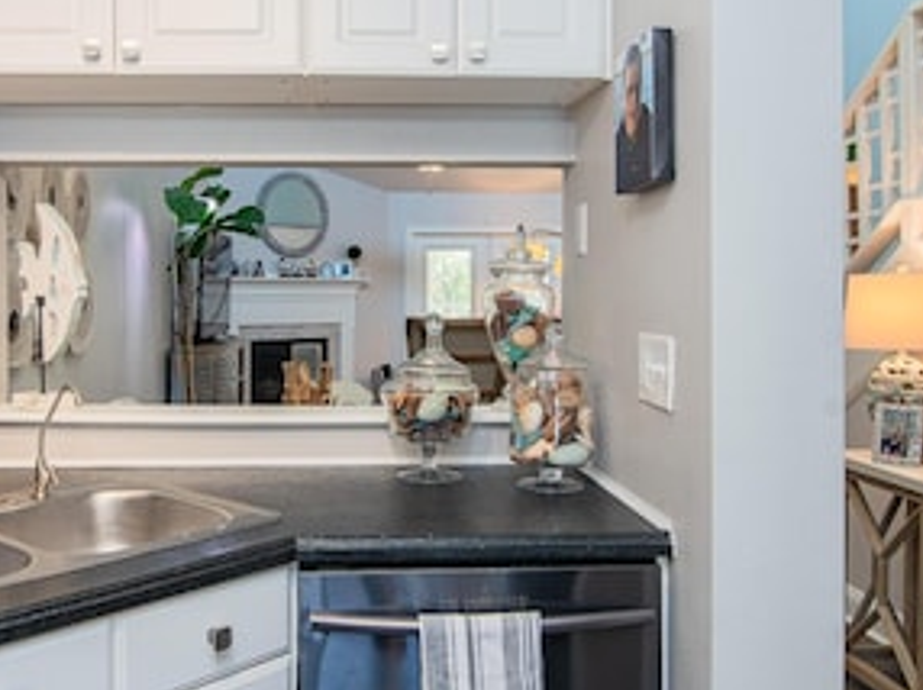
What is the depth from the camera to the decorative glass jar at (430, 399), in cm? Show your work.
Opposite edges: (424, 320), (456, 481)
Physical size parallel to the image plane ≈ 37.8 cm
Size in the image = sqrt((456 - 424)^2 + (481 - 320)^2) = 164 px
Focal length ≈ 860 px
Depth = focal length * physical size / size in the image = 860 * 37.8 / 164 = 198.2 cm
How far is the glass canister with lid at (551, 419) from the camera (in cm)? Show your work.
Opposite edges: (552, 324), (551, 494)
Physical size parallel to the image plane ≈ 37.8 cm
Size in the image = sqrt((552 - 551)^2 + (494 - 324)^2) = 170 px
Depth = focal length * physical size / size in the image = 860 * 37.8 / 170 = 191.2 cm
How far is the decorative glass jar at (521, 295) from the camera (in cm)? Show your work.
Opposite edges: (520, 224), (512, 384)
Physical size parallel to the image plane ≈ 36.5 cm
Size in the image = sqrt((520 - 512)^2 + (384 - 224)^2) = 160 px
Depth = focal length * physical size / size in the image = 860 * 36.5 / 160 = 196.2 cm
